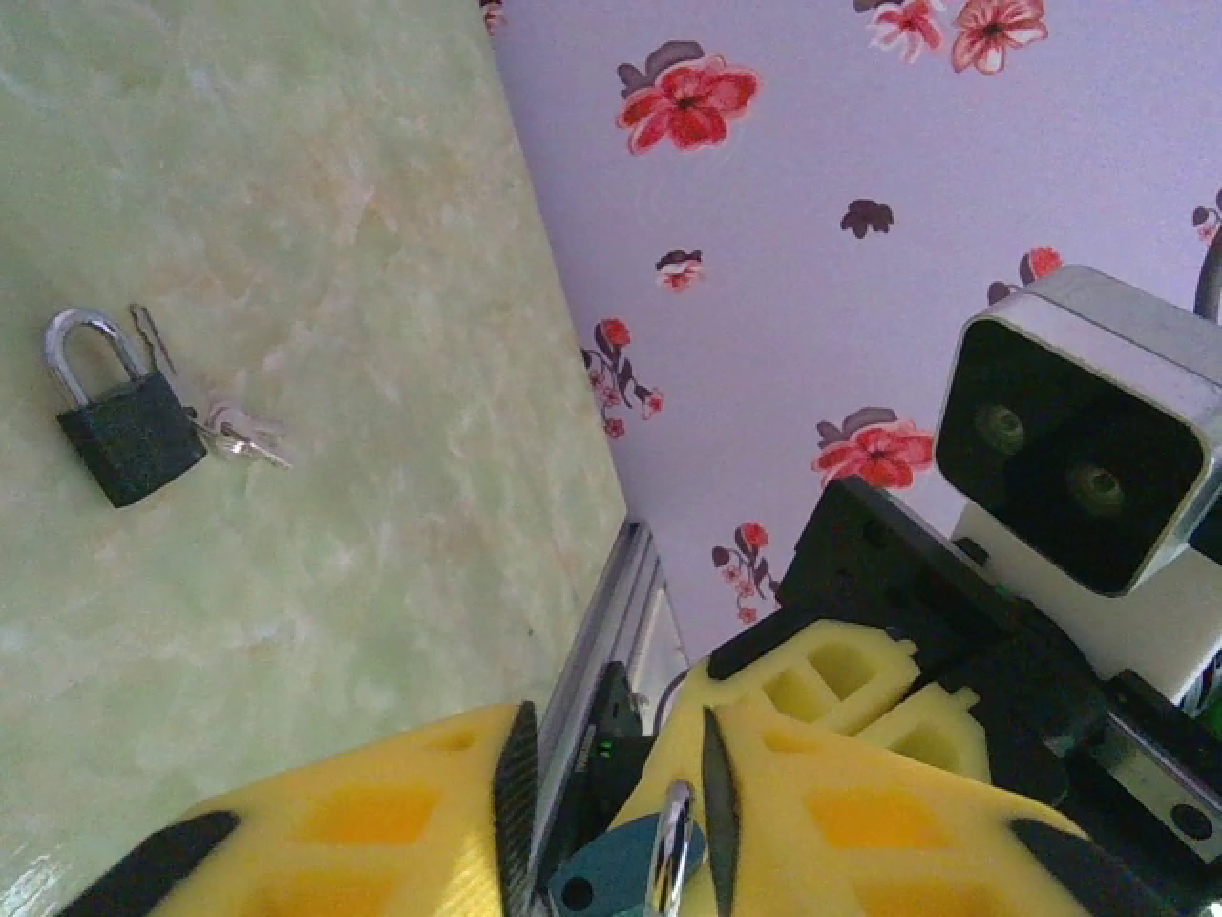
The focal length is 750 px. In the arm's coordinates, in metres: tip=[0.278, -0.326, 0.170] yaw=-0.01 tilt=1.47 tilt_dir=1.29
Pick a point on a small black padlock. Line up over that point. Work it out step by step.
Small black padlock: at (134, 438)
Spot straight below the gripper: left of the picture
Offset right in the picture ≈ 0.002 m
Offset up in the picture ≈ 0.095 m
Picture right, in the arm's axes = (cos(yaw), sin(yaw)) = (cos(-0.01), sin(-0.01)) = (1.000, -0.010)
Picture up, in the arm's axes = (-sin(yaw), cos(yaw)) = (0.010, 1.000)
Move = offset right · picture right + offset up · picture up = 0.002 · (1.000, -0.010) + 0.095 · (0.010, 1.000) = (0.003, 0.095) m
New position = tip + move = (0.278, -0.326) + (0.003, 0.095) = (0.281, -0.231) m
Length of the move = √(0.003² + 0.095²) = 0.095 m
Already lined up (within 0.02 m)? 0.095 ≥ 0.02, so no
